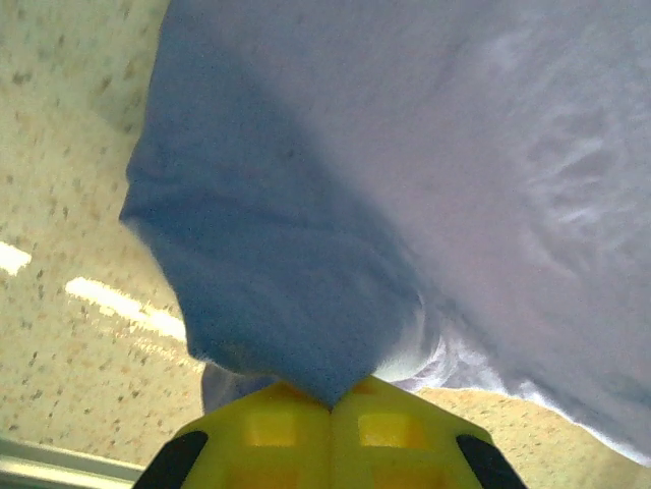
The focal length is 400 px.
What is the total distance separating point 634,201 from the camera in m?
0.282

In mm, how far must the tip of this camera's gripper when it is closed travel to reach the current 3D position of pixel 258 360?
19

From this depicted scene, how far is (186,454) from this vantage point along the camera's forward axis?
0.058m

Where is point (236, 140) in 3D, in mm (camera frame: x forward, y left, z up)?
(170, 38, 45)

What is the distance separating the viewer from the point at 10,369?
6.33 inches

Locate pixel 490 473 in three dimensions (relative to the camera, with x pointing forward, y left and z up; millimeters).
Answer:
(54, -23, -32)

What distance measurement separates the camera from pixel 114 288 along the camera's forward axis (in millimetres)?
167

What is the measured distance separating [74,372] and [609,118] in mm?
331

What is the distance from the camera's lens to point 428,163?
213 mm

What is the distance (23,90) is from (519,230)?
10.23 inches

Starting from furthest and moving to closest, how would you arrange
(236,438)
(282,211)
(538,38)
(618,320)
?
(618,320) > (538,38) > (282,211) > (236,438)

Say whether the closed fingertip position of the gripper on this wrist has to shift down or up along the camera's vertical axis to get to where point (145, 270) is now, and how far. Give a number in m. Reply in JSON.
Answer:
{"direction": "up", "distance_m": 0.023}

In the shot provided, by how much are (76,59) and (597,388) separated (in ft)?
1.330

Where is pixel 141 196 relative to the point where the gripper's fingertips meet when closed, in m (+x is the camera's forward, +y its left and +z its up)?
(0.064, 0.074, 0.053)

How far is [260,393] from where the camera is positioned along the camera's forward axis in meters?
0.076

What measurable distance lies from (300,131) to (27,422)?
0.174 metres

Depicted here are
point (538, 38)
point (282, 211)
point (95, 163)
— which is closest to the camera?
point (95, 163)

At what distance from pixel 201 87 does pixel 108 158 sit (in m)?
0.046

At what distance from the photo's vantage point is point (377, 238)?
208 millimetres

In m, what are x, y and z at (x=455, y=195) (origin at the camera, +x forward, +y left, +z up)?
(0.225, -0.074, 0.028)

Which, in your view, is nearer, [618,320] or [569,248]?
[569,248]

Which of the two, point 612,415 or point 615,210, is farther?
point 612,415

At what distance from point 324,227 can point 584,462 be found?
0.373 meters

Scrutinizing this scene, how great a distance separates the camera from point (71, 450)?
0.180m

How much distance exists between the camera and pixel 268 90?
171 millimetres

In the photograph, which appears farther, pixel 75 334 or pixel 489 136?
pixel 489 136

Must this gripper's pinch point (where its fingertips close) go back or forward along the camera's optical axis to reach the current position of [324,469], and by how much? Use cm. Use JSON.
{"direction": "back", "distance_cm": 3.7}
